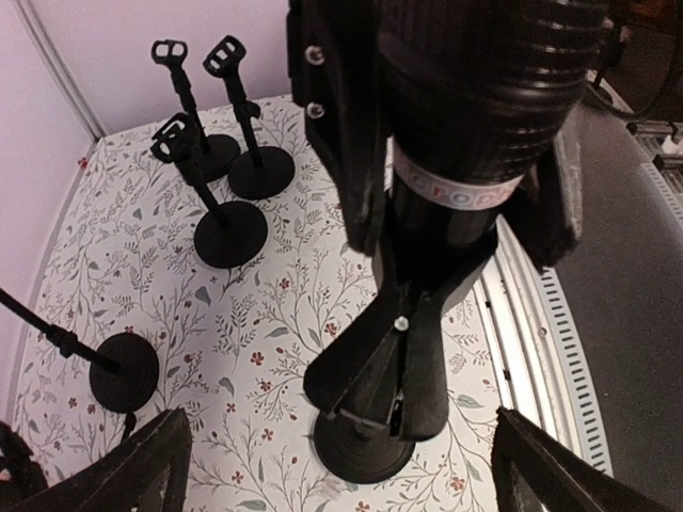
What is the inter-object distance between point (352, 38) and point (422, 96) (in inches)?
1.17

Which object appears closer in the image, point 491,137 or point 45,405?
point 491,137

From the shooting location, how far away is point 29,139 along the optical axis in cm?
52.0

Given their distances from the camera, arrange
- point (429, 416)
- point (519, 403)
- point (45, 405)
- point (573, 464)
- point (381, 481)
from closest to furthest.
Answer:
point (573, 464)
point (429, 416)
point (381, 481)
point (519, 403)
point (45, 405)

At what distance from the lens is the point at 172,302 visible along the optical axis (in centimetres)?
46.8

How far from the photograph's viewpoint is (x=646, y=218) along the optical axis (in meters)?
0.477

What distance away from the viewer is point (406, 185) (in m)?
0.089

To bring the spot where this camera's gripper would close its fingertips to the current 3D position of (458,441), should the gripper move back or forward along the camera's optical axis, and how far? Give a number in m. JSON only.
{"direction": "forward", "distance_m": 0.253}

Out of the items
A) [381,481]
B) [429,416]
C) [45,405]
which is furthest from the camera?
[45,405]

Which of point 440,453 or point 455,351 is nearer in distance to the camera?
point 440,453

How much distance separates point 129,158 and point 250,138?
1.107ft

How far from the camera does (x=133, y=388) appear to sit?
38.7 cm

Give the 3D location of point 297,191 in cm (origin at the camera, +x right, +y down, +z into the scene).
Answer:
(-6.3, -9.3, 55.7)

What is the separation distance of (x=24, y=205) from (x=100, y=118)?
326mm

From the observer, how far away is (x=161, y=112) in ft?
2.468

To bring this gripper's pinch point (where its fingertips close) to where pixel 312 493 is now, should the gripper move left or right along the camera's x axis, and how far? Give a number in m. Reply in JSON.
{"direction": "left", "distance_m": 0.028}

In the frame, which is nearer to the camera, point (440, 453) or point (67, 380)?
point (440, 453)

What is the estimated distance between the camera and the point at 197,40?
61.8 centimetres

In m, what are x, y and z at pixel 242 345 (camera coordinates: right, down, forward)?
(-0.117, 0.116, 0.429)

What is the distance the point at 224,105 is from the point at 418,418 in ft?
2.688

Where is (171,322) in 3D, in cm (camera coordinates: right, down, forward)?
(-22.5, 9.6, 45.1)

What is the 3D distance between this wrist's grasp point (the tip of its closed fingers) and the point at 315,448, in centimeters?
31.1

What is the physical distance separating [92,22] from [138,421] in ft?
2.444

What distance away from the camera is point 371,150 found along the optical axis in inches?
3.13

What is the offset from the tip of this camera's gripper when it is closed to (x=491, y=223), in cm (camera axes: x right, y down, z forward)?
(4.2, -5.9, 0.1)

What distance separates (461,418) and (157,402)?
36.5cm

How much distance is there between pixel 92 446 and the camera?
0.358m
